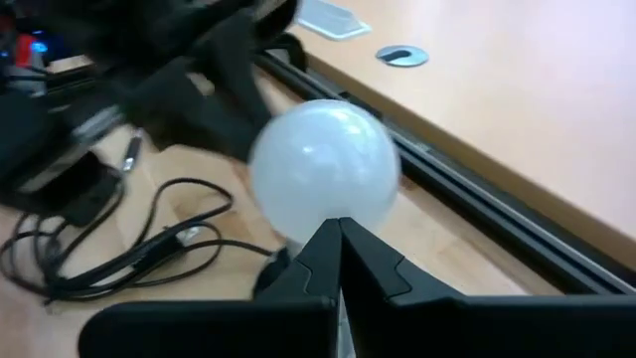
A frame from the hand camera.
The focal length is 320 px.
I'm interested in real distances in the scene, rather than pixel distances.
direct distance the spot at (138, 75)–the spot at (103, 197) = 0.223 m.
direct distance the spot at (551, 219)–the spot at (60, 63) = 0.724 m.
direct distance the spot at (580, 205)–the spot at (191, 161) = 0.359 m.
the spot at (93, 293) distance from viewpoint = 0.234 m.
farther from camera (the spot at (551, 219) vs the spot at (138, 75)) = The spot at (551, 219).
